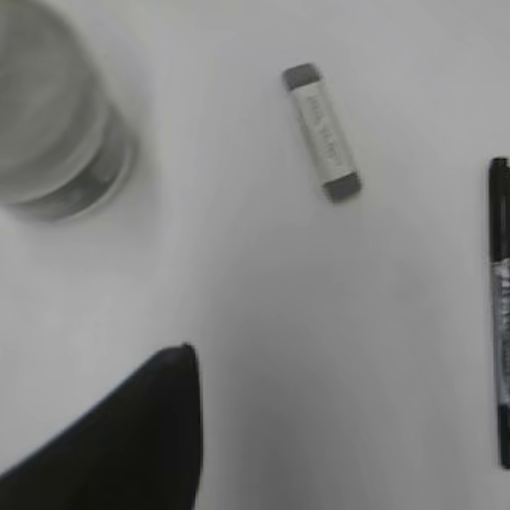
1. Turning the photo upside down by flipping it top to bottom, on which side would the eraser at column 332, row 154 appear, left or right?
right
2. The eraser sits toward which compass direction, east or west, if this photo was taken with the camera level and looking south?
west
